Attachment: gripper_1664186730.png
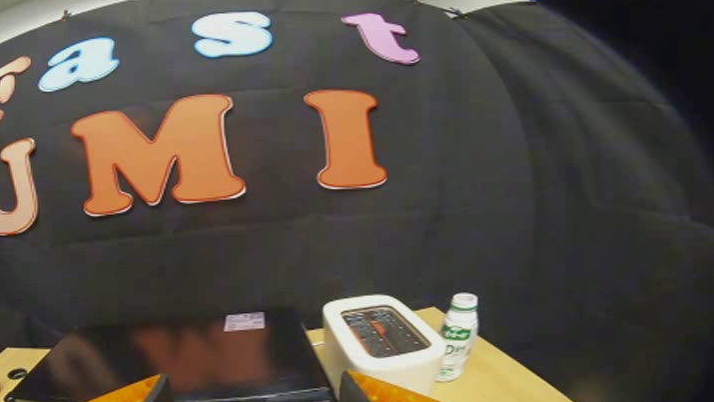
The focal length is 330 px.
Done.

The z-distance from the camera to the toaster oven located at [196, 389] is 21.2 cm.
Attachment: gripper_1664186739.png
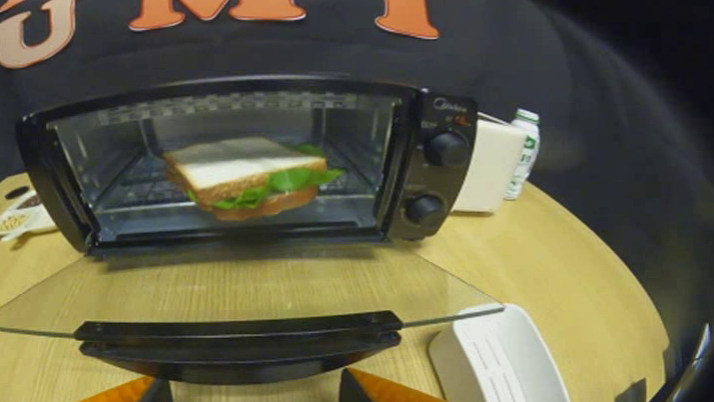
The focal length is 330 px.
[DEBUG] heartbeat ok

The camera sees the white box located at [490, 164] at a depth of 38.8 cm.
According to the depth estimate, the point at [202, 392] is 16.8 cm from the camera.
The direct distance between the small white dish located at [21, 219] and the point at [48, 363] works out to 31.1 cm.
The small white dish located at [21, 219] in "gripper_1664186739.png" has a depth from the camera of 29.2 cm.
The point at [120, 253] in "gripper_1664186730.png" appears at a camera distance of 59.5 cm.
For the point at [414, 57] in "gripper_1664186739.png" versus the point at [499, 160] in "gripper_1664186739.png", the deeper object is the point at [414, 57] in "gripper_1664186739.png".
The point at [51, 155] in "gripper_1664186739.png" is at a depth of 17.4 cm.
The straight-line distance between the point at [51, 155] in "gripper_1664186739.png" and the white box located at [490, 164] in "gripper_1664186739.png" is 45.4 cm.
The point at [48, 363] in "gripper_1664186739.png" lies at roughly 14.6 cm from the camera.
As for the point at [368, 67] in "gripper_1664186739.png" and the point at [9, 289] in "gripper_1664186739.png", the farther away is the point at [368, 67] in "gripper_1664186739.png".
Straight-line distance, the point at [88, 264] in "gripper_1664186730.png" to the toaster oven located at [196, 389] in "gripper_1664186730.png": 60.8 cm.
